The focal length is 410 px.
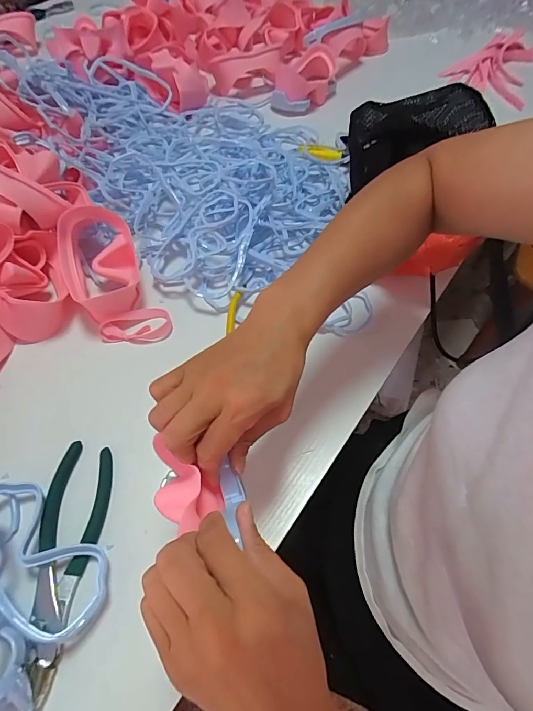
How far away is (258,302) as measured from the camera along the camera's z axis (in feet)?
1.04

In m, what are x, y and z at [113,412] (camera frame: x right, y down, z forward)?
(-0.185, 0.068, 0.488)

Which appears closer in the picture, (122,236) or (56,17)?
(122,236)

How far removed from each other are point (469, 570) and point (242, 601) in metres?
0.14

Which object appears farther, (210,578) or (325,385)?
(325,385)

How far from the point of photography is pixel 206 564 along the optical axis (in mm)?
205

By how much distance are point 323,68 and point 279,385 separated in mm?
788

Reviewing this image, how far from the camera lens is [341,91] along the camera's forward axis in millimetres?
803

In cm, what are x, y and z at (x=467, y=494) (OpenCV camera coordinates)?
(12.6, 8.7, 25.9)

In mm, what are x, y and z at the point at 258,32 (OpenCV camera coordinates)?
(-17, -685, 866)

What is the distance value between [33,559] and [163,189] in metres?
0.49

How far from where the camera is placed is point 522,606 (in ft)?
0.70

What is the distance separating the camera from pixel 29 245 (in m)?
0.51

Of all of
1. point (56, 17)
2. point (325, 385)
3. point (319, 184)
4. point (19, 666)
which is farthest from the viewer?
point (56, 17)

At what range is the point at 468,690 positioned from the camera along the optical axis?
35.7cm

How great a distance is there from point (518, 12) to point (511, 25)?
4.2 centimetres

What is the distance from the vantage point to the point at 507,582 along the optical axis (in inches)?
8.79

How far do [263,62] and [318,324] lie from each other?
27.05 inches

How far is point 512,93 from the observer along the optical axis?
792 millimetres

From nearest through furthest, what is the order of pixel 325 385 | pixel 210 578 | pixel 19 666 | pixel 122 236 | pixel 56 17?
pixel 210 578
pixel 19 666
pixel 325 385
pixel 122 236
pixel 56 17

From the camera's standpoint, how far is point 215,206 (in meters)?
0.54
